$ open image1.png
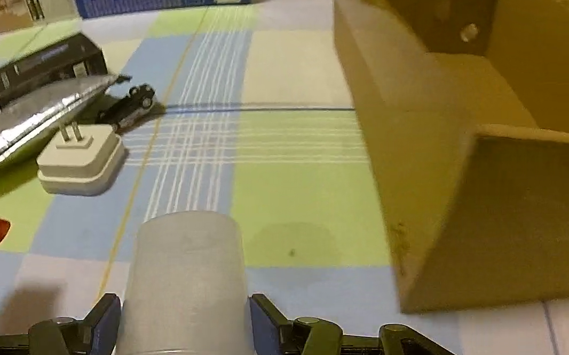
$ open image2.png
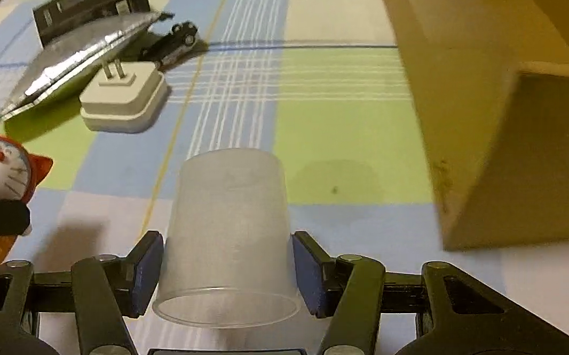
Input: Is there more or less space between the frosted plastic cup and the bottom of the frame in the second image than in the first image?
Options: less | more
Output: more
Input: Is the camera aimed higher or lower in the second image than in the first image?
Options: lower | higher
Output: lower
